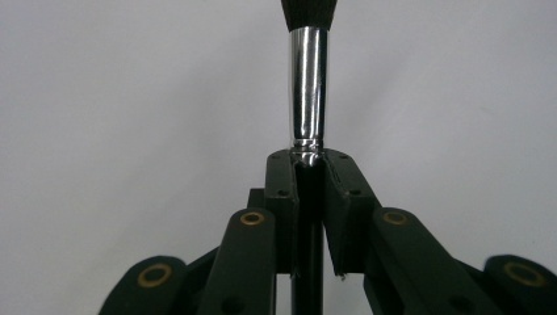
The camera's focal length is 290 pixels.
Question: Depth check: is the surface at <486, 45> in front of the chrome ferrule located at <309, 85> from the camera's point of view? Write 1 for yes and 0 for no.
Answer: 0

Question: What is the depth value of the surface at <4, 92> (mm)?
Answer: approximately 208 millimeters

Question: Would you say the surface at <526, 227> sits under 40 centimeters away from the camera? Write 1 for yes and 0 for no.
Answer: 1

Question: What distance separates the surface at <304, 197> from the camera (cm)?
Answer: approximately 8.7 centimeters

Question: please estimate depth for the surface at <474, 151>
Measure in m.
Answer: approximately 0.166 meters

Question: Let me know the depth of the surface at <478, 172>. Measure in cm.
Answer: approximately 16.2 centimeters

